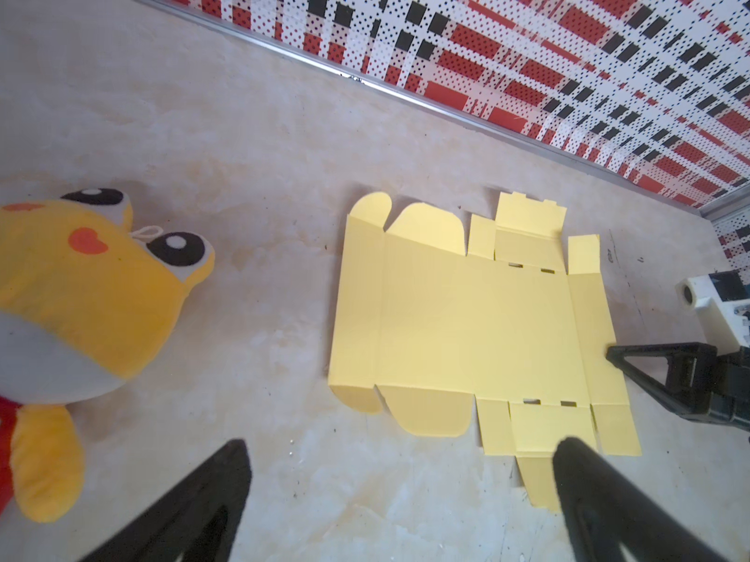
Operator: Tell the distance of the fingers tips to the sheet @ (473, 330). (in m) Digits only.
Robot: 0.246
Operator: How do I reposition the tool tip sideways and up or down so it's aimed at the plush toy @ (58, 301), in m? Digits only. Count left and down as positive.
Robot: 0.155, -0.014
Operator: How far ahead, along the approach direction, is the plush toy @ (58, 301) from the gripper fingers, in m? Digits only.
Robot: 0.064
